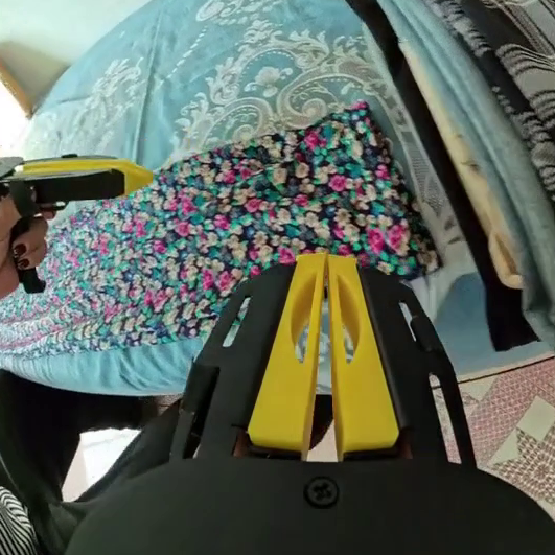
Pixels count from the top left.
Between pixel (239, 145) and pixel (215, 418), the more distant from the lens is pixel (239, 145).
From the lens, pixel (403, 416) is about 6 centimeters away.
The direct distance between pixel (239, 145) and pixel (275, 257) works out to 14 centimeters.
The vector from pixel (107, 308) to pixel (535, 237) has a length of 40 centimeters.
